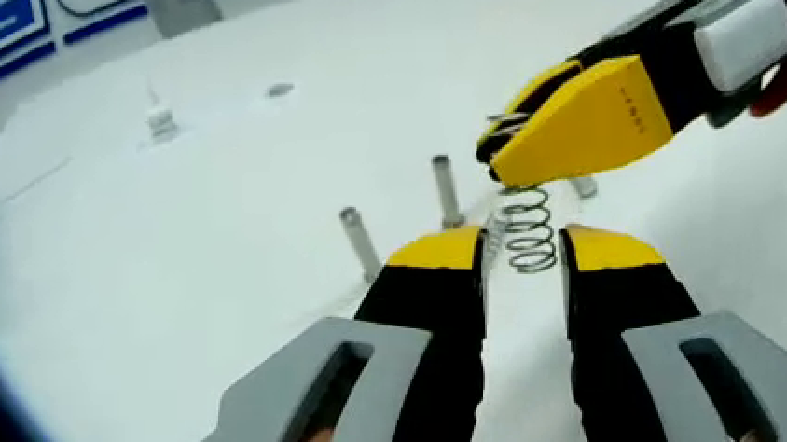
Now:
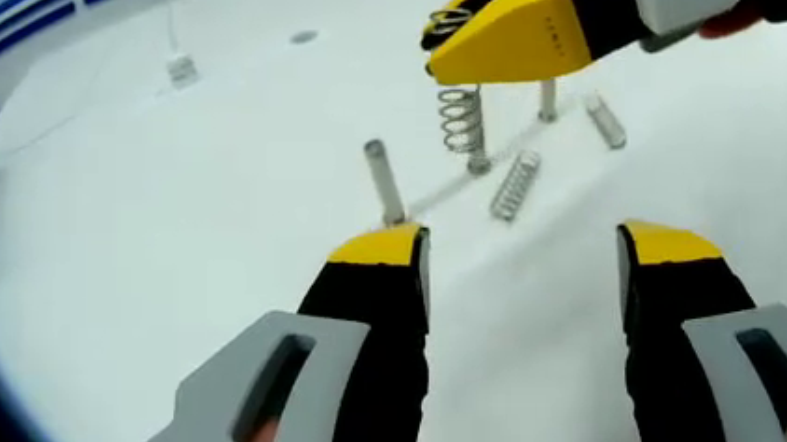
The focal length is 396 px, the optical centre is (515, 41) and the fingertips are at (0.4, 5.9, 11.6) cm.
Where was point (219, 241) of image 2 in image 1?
[208, 300]
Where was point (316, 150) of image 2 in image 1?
[296, 210]
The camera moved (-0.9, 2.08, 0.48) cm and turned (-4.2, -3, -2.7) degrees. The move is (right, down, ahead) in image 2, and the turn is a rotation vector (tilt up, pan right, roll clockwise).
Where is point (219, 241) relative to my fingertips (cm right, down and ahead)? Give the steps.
Match in image 1: (208, 300)
Lens distortion: too large to triangulate
Depth by eye ≈ 17.4 cm
Right of the camera ≈ -18.8 cm
Down from the camera ≈ 12.7 cm
From the fingertips = (right, down, depth) − fingertips = (-18.8, 12.7, 17.4) − (0.4, 5.9, 11.6) = (-19.2, 6.8, 5.8) cm
Between the fingers? no
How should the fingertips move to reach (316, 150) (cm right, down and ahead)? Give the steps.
Match in image 1: (296, 210)
Lens distortion: too large to triangulate
Depth by eye ≈ 26.8 cm
Right of the camera ≈ -15.3 cm
Down from the camera ≈ 8.3 cm
From the fingertips = (right, down, depth) − fingertips = (-15.3, 8.3, 26.8) − (0.4, 5.9, 11.6) = (-15.7, 2.4, 15.2) cm
Between the fingers? no
